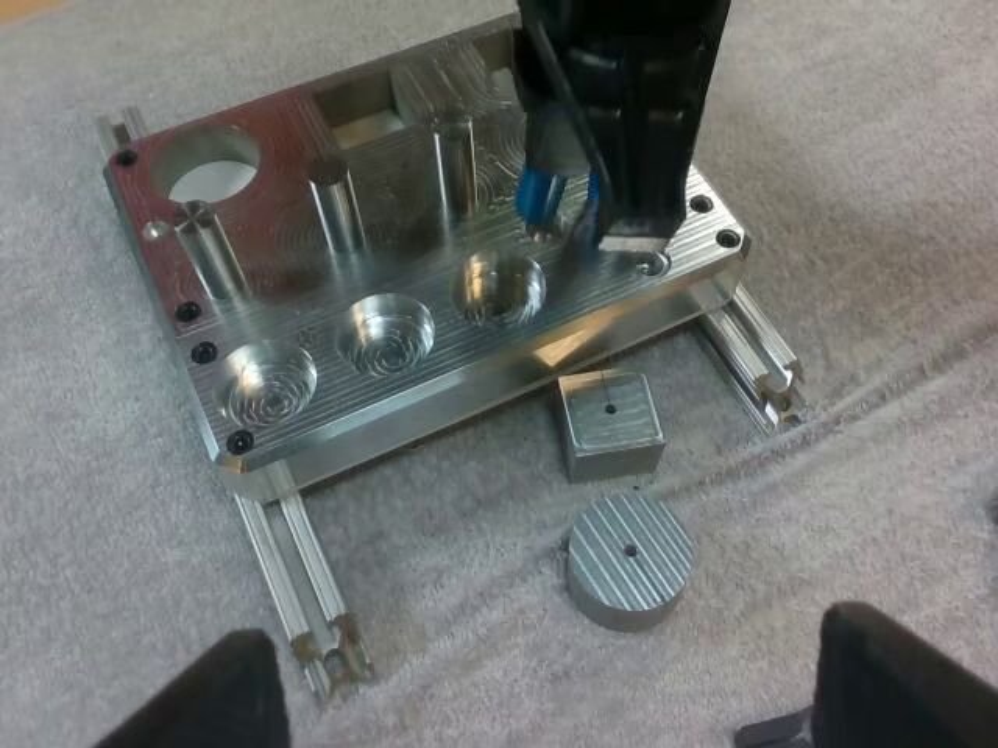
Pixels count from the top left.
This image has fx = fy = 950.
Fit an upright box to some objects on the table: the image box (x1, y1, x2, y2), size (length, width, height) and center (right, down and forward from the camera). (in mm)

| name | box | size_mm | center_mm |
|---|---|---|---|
| metal cube | [558, 369, 666, 483] | [41, 41, 29] | [47, 25, 417] |

